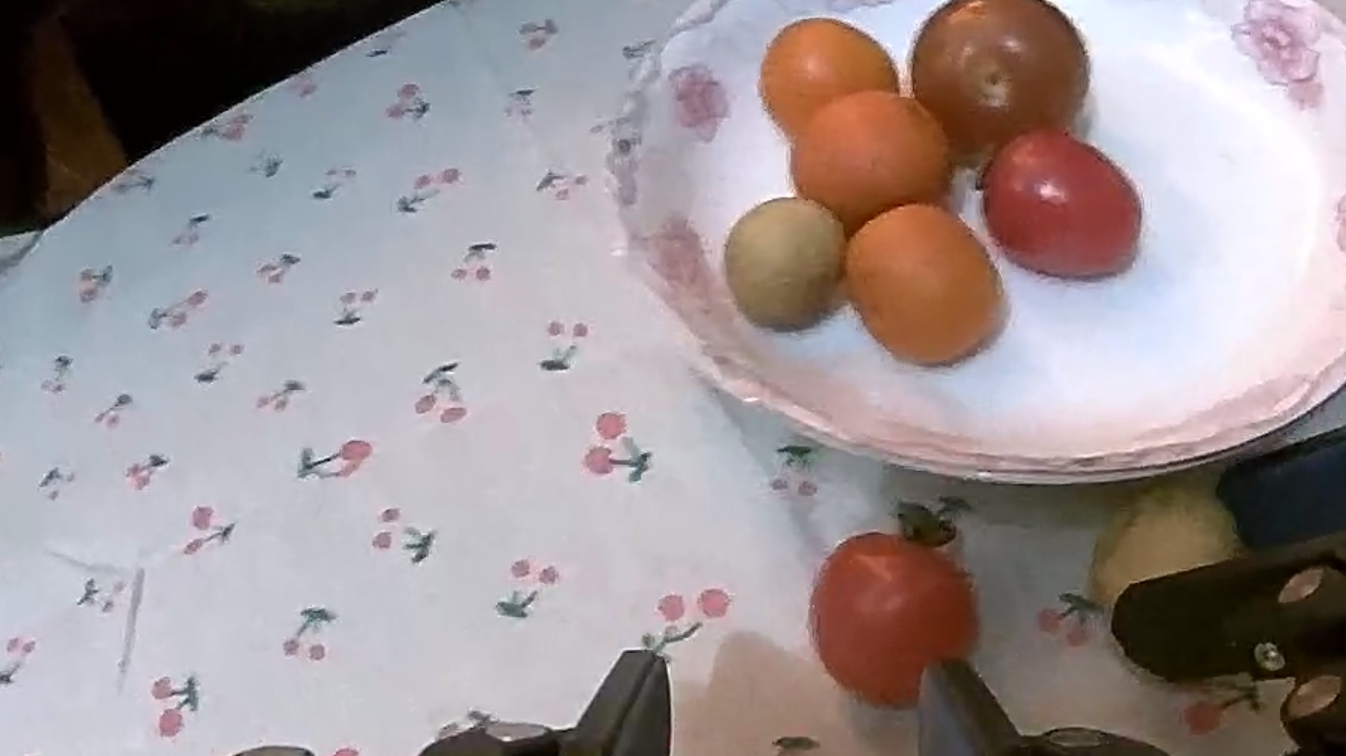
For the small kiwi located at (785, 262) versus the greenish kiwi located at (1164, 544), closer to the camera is the greenish kiwi.
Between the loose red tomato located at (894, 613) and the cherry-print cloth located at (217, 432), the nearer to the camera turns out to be the loose red tomato.
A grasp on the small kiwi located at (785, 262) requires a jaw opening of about 0.9 inches.
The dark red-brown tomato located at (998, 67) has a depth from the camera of 9.1 inches.
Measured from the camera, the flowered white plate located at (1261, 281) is 9.0 inches away.
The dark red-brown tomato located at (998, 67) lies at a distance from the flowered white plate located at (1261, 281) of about 2.9 inches.
